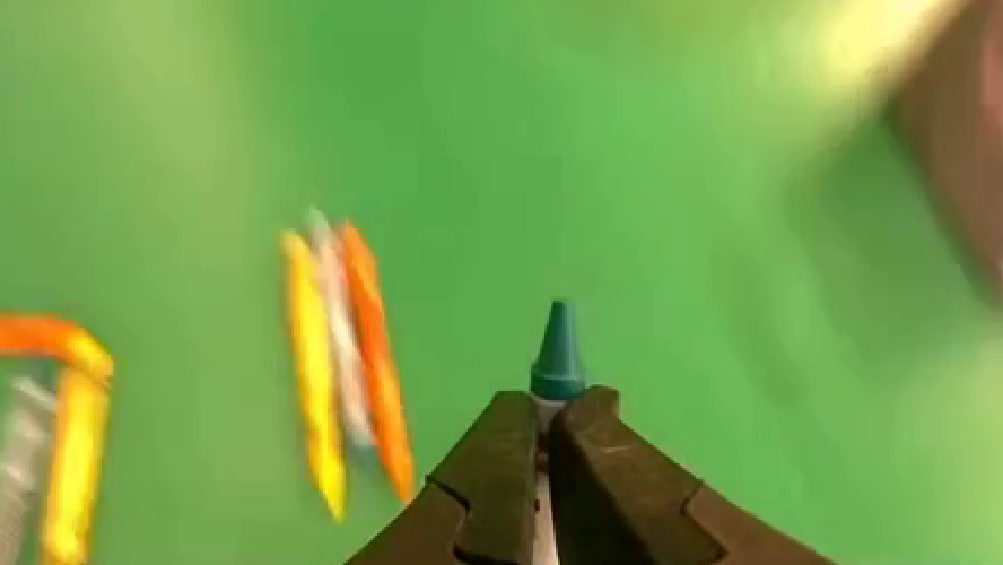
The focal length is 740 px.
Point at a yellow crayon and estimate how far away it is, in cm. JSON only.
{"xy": [306, 299], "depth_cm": 25.7}
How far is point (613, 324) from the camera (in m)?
0.27
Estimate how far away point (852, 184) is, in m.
0.30
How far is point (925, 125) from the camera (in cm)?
29.8
